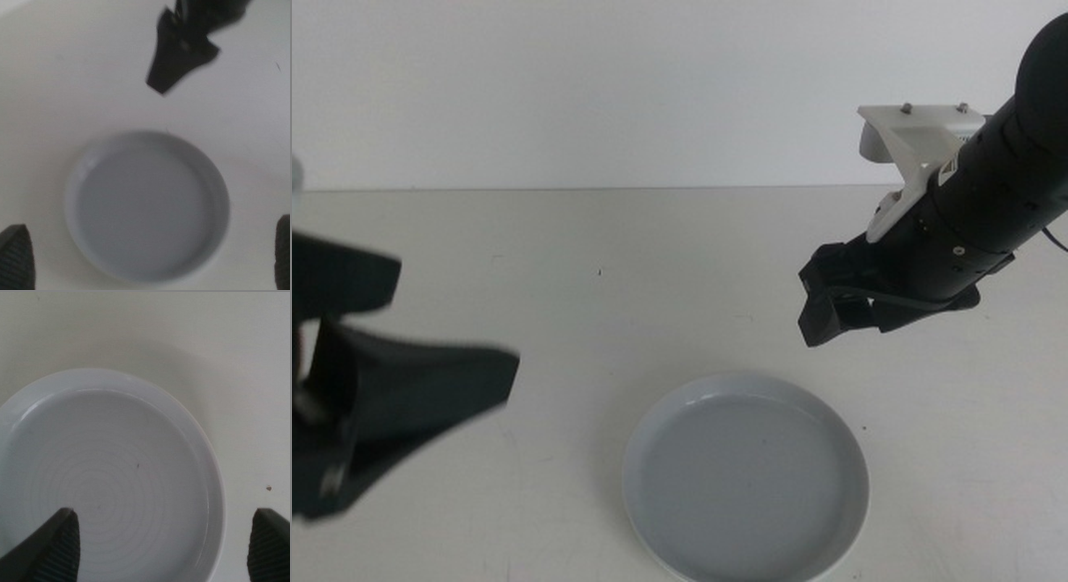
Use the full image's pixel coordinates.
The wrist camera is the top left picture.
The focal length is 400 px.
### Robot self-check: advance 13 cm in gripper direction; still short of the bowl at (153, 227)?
yes

